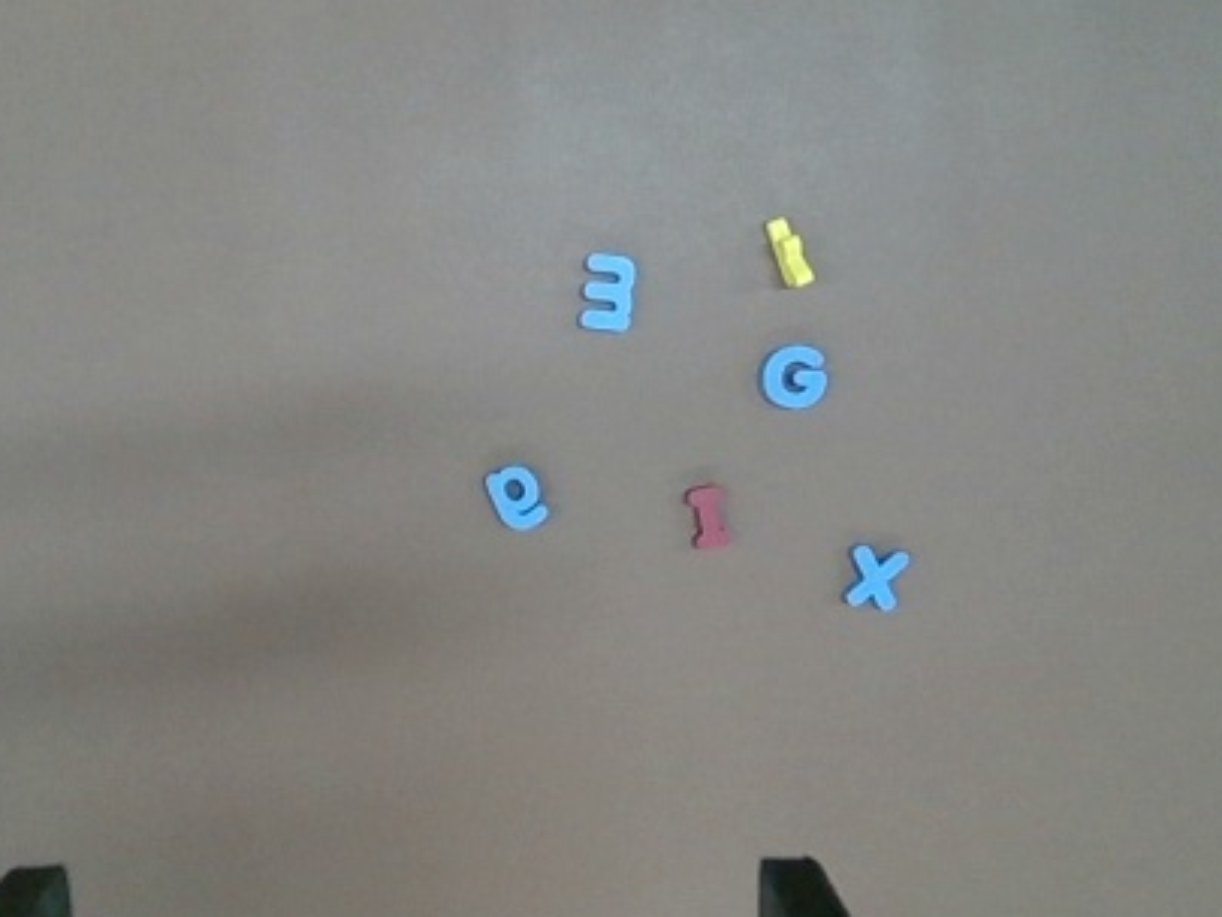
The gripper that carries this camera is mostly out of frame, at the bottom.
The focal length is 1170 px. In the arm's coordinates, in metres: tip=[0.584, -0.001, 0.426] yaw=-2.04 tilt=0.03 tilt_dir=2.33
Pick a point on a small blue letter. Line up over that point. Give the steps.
Small blue letter: pixel (511, 487)
Where the gripper would land: (474, 449)
Gap right in the image ≈ 0.019 m
Gap up in the image ≈ -0.020 m
Image right, in the arm's axes = (cos(yaw), sin(yaw)) = (cos(-2.04), sin(-2.04)) = (-0.452, -0.892)
Image up, in the arm's axes = (-sin(yaw), cos(yaw)) = (0.892, -0.452)
Move = gap right × image right + gap up × image up = 0.019 × (-0.452, -0.892) + (-0.020) × (0.892, -0.452) = (-0.026, -0.008) m
Target = tip + move = (0.584, -0.001) + (-0.026, -0.008) = (0.558, -0.009) m
Length of the move = √((-0.026)² + (-0.008)²) = 0.027 m
Lined up to begin with (within 0.02 m)? 0.027 ≥ 0.02, so no
